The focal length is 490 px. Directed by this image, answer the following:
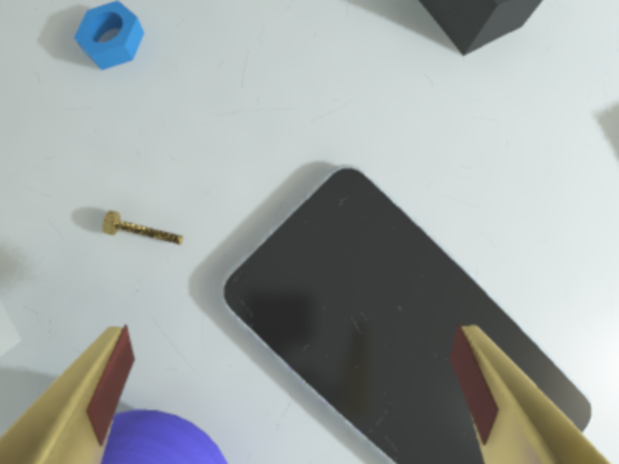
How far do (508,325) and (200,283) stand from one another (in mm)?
120

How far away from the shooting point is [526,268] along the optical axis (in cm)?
18.9

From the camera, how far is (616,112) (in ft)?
0.676

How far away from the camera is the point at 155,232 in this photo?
6.92 inches

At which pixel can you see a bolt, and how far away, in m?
(150, 232), 0.176 m

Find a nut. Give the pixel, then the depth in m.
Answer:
[104,23], 0.190 m

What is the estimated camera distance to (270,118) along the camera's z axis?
0.633 ft

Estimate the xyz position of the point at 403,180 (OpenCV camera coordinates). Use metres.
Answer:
(0.038, -0.021, 0.192)

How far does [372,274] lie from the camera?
176 mm

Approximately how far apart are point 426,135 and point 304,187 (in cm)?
5.6

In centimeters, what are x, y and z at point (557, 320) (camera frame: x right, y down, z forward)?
(10.5, 3.8, 18.6)

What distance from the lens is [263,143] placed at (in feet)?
0.626

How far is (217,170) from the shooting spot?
0.188 metres

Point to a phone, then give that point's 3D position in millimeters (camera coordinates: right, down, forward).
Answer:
[386,334], at (28, 37, 173)

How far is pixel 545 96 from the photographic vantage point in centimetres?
20.4
